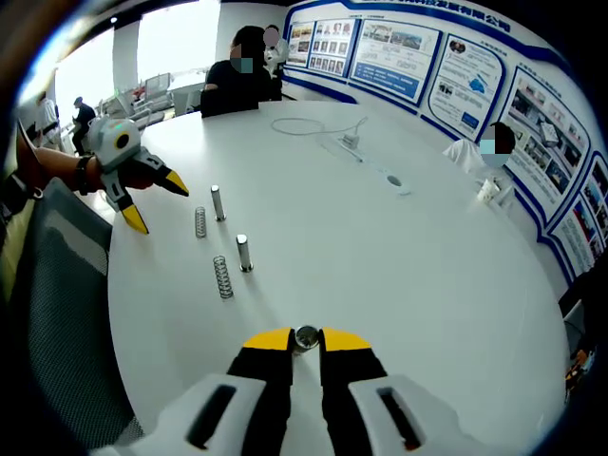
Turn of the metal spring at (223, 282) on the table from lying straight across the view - 66 deg
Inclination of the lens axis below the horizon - 48 deg
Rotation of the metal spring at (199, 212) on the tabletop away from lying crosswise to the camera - 67 deg
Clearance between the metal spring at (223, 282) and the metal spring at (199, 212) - 42 millimetres
